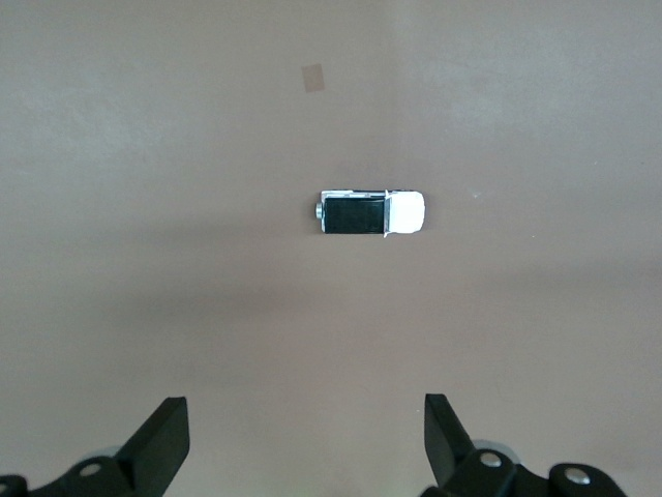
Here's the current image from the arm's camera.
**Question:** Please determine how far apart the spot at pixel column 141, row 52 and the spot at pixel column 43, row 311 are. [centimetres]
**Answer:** Straight line: 37.7 centimetres.

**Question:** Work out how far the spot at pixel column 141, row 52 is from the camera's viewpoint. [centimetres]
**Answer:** Roughly 47.3 centimetres.

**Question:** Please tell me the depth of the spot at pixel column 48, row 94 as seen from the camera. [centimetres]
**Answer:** 48.8 centimetres, roughly.

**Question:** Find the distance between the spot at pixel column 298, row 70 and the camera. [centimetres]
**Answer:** Roughly 47.5 centimetres.

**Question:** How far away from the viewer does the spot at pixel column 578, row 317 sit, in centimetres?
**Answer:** That's 54.2 centimetres.

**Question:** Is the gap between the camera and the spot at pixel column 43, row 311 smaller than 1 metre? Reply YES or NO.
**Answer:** YES

